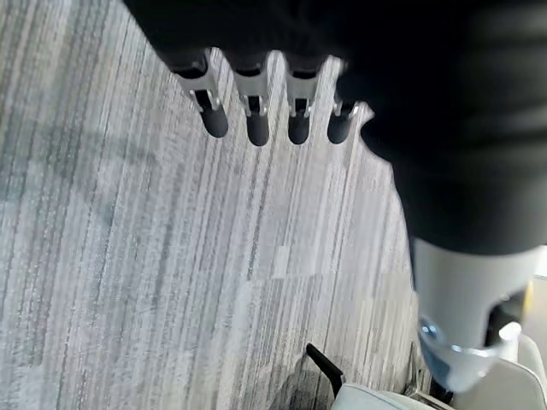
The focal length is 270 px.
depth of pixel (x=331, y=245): 26.4 in
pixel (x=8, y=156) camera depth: 9.8 in
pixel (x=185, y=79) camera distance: 4.1 in
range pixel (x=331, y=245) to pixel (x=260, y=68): 23.3 in
